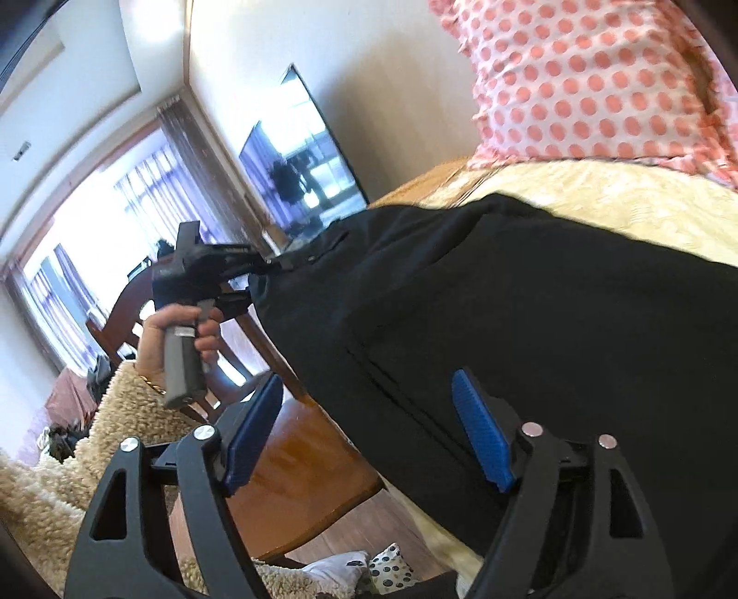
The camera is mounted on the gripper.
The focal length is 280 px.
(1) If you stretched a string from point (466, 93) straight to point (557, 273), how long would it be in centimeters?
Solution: 59.4 centimetres
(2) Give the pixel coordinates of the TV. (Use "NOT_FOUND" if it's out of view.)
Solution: (300, 152)
